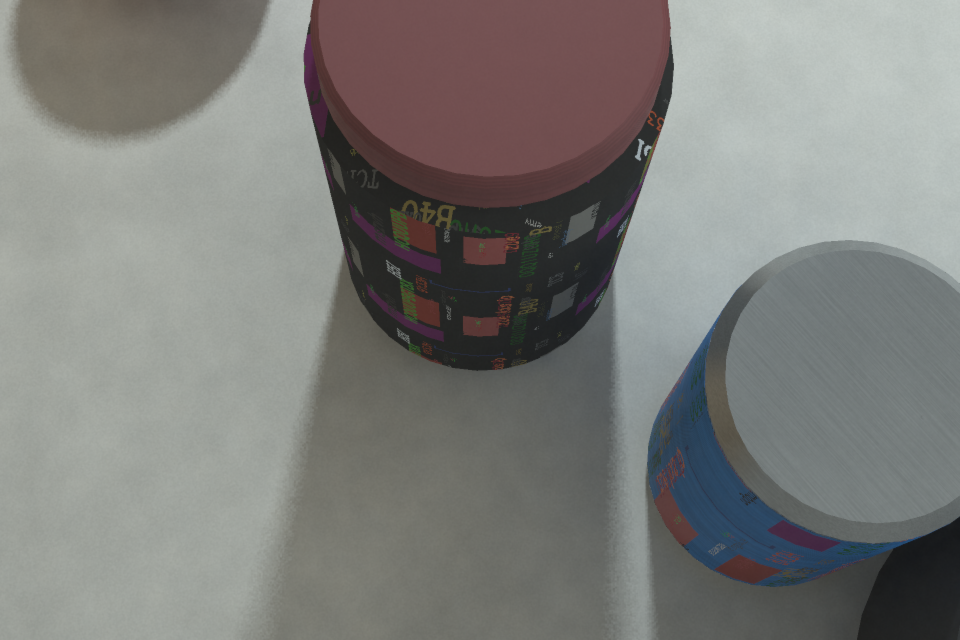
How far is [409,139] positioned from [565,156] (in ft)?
0.111

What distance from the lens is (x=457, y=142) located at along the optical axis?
0.938 feet

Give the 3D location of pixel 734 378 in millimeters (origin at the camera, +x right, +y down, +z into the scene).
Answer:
(60, 14, 311)

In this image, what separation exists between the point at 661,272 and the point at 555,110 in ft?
0.511

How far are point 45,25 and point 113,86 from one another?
0.034 meters

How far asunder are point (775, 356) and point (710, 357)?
0.015 meters

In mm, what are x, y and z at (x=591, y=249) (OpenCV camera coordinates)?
(28, -18, 338)

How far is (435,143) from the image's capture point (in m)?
0.286

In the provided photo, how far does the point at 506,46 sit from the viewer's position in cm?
29.3

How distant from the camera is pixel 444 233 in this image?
0.305 metres

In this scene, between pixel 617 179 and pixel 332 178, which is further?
pixel 332 178

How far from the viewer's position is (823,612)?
0.404 metres

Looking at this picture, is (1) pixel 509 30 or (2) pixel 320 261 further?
(2) pixel 320 261

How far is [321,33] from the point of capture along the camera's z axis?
293 millimetres

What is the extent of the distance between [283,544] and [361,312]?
0.255 ft

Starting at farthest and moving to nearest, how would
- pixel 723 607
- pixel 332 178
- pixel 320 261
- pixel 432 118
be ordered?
1. pixel 320 261
2. pixel 723 607
3. pixel 332 178
4. pixel 432 118

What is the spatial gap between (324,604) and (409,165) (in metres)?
0.170

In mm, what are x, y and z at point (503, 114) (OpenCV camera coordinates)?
(5, -45, 288)

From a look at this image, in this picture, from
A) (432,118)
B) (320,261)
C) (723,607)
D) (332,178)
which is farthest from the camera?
(320,261)

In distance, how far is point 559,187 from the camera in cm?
29.2

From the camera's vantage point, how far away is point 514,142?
11.27 inches

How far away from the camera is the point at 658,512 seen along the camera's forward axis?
1.353 feet
